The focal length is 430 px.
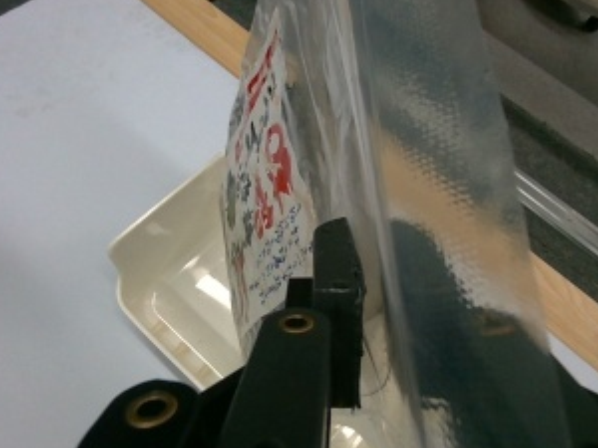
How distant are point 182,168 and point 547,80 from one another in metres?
1.367

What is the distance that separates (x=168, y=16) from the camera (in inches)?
20.18

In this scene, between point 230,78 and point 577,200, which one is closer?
point 230,78

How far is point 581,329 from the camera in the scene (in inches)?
15.83

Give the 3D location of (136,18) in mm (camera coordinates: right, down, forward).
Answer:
(-180, -229, 496)

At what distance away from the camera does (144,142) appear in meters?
0.431

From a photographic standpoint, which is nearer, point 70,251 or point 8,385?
point 8,385

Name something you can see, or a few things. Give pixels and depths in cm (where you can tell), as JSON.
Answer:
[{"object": "tub", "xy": [162, 277], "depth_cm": 36.6}, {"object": "pouch", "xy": [427, 235]}]

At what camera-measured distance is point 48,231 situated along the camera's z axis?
387mm

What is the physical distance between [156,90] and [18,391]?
0.296 meters

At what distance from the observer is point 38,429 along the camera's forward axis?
0.324 m

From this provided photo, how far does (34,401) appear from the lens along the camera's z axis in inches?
13.05

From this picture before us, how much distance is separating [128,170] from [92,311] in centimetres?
13.4

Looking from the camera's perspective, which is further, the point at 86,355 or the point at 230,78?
the point at 230,78

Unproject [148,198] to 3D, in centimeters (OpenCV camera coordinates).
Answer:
(-13.6, -2.4, 40.6)

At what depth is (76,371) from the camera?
34.2cm

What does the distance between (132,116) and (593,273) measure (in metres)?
1.168

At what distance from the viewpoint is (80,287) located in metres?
0.368
